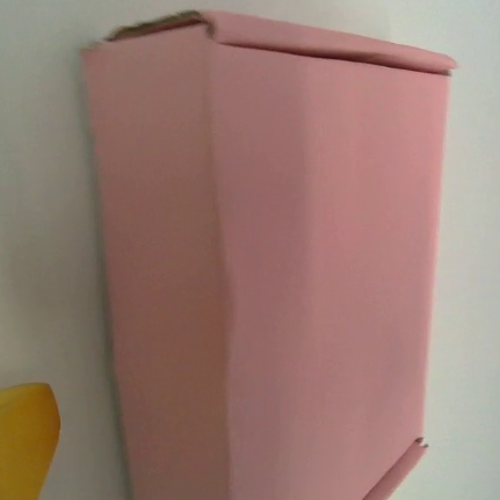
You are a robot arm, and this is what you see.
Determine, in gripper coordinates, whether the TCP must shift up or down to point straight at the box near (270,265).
up
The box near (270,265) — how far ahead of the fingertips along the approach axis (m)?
0.015
